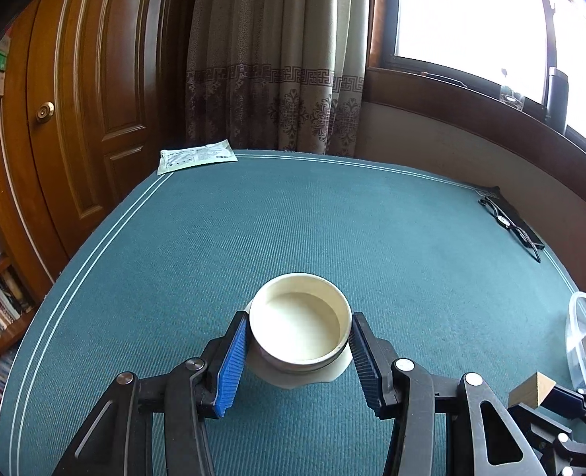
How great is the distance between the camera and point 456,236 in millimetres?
278

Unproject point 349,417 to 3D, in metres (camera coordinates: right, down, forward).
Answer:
(0.034, 0.107, 0.115)

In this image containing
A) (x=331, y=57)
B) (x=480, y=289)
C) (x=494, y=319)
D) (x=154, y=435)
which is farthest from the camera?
(x=331, y=57)

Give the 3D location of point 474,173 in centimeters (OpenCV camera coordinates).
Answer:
(46.8, -17.5, 49.1)

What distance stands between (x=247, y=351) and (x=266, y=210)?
200mm

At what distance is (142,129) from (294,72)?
1.976 feet

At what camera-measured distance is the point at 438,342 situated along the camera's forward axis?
0.514ft

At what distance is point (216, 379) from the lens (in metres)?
0.067

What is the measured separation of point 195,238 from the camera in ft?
0.791

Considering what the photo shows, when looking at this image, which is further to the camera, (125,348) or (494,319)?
(494,319)

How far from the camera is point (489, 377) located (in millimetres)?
124

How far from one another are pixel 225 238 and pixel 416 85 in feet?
2.030

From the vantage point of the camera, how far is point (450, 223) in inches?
11.96

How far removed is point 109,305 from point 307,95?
662 mm

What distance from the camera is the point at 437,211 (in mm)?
326

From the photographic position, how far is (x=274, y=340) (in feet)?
0.340

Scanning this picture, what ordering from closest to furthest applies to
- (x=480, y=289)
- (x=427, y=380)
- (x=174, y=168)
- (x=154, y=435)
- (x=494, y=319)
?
(x=427, y=380), (x=154, y=435), (x=494, y=319), (x=480, y=289), (x=174, y=168)

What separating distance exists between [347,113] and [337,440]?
0.718 m

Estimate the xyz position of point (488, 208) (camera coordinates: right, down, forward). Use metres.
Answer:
(0.389, -0.067, 0.371)

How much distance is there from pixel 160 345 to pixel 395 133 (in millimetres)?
706

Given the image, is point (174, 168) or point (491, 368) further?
point (174, 168)

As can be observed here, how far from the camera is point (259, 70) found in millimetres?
613
